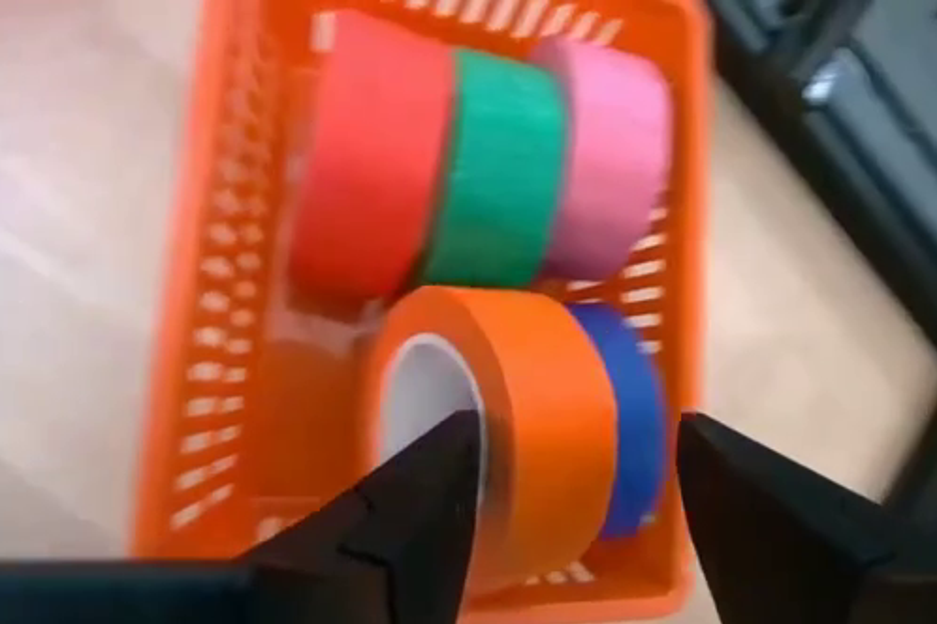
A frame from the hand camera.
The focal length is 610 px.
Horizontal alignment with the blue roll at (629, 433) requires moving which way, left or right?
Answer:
Right.
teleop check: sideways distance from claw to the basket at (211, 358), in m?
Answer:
Left: 0.075m.
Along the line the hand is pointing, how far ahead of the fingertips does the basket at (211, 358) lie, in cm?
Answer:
1.8cm.
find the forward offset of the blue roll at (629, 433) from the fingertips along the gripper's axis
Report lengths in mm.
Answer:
22mm.
